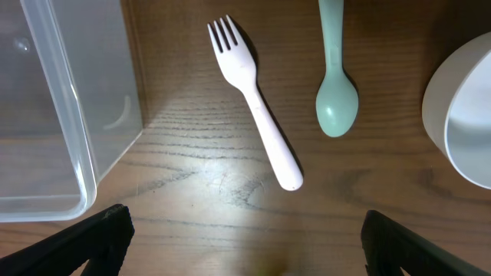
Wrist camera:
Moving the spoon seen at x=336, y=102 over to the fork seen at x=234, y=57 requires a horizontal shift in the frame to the left.
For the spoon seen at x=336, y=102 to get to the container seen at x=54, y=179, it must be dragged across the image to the left.
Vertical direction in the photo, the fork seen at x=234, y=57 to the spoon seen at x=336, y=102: down.
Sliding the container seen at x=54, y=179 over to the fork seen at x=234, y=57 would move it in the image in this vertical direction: up.
